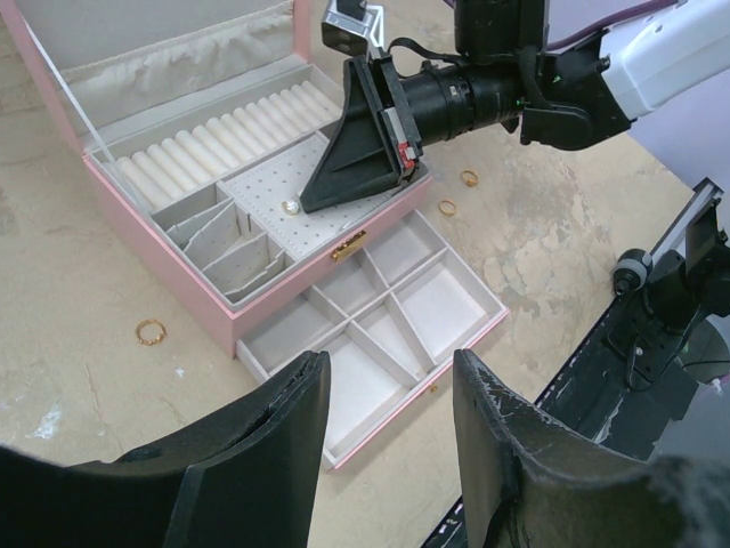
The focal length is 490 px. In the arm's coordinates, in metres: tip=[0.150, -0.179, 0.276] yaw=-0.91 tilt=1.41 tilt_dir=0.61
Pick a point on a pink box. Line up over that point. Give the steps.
Pink box: at (195, 103)
Spot straight below the gripper: (298, 498)
Gap right in the picture ~ -0.132 m
Gap up in the picture ~ 0.290 m
Picture right, in the arm's axes = (cos(yaw), sin(yaw)) = (cos(-0.91), sin(-0.91)) = (0.614, -0.790)
Picture up, in the arm's axes = (-sin(yaw), cos(yaw)) = (0.790, 0.614)
Move = gap right * picture right + gap up * picture up = -0.132 * (0.614, -0.790) + 0.290 * (0.790, 0.614) = (0.148, 0.282) m
New position = tip + move = (0.150, -0.179) + (0.148, 0.282) = (0.298, 0.103) m
Length of the move = sqrt(0.148**2 + 0.282**2) = 0.318 m
Lined up before moving (within 0.02 m)? 0.318 >= 0.02, so no
